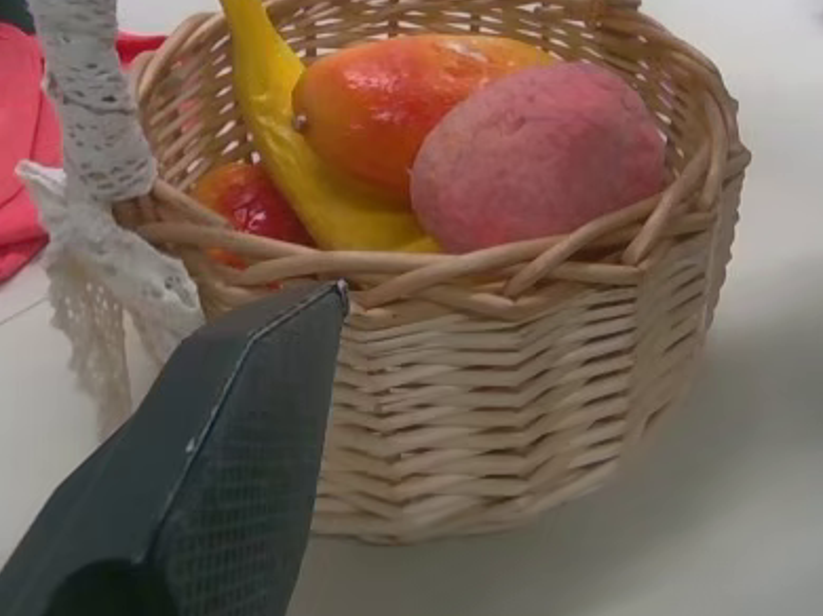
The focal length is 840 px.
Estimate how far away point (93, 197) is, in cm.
18.4
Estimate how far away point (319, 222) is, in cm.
25.9
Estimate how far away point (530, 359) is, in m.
0.19
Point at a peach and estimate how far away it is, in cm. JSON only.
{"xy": [551, 148], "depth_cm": 20.4}
